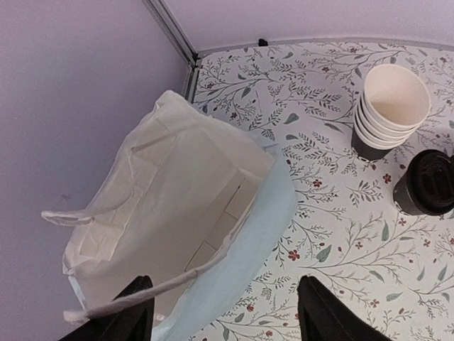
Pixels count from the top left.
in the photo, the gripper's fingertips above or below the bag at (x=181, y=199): below
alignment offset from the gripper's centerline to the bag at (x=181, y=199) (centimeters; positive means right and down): [-5.9, 9.0]
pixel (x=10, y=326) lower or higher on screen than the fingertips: lower
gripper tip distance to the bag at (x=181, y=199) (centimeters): 23.4
